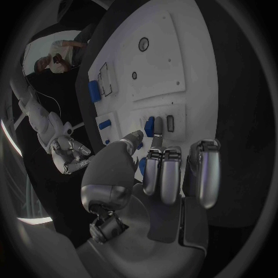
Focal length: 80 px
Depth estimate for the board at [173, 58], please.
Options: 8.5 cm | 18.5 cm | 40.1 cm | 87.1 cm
8.5 cm
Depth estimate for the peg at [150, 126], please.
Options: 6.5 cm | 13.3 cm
13.3 cm
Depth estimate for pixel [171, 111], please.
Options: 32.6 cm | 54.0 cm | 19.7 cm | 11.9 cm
11.9 cm
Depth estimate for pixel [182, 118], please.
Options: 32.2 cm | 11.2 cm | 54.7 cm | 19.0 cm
11.2 cm
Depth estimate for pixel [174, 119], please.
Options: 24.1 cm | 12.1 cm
12.1 cm
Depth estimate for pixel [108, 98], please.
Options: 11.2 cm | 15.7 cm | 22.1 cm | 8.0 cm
22.1 cm
